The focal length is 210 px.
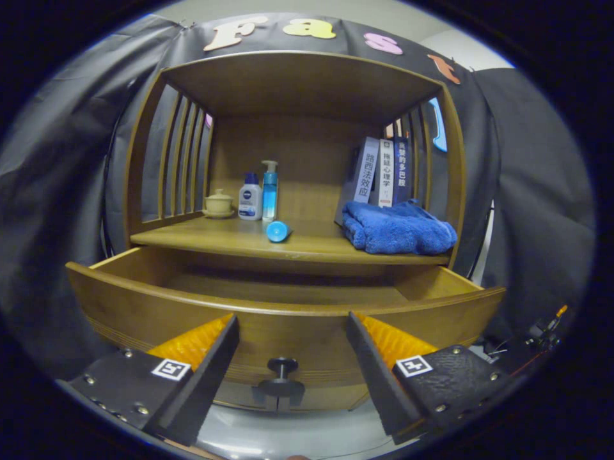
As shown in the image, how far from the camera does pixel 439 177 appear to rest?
0.652 m

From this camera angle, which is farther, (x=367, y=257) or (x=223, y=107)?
(x=223, y=107)

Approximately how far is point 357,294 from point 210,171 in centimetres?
57.0

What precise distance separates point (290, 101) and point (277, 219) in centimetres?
38.7

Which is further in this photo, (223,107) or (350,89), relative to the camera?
(223,107)

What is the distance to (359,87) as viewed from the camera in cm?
35.2

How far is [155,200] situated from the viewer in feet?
1.871

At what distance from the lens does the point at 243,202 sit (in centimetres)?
53.4

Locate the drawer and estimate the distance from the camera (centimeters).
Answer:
[290, 322], 14.4 centimeters

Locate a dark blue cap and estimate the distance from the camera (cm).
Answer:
(251, 179), 52.4 cm

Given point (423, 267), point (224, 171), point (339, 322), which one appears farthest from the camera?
point (224, 171)

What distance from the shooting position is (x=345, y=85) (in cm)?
34.8

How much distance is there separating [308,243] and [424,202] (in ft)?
0.869

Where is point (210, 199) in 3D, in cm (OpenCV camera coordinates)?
(-25.1, -9.4, 50.1)

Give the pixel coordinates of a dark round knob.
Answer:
[282, 367]

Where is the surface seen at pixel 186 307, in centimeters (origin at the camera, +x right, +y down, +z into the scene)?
(-9.7, 7.2, 13.9)

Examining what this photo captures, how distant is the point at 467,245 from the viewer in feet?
2.474

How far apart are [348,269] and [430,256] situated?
214 millimetres

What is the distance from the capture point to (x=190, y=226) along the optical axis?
397 millimetres

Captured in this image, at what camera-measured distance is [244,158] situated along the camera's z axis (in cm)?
59.2
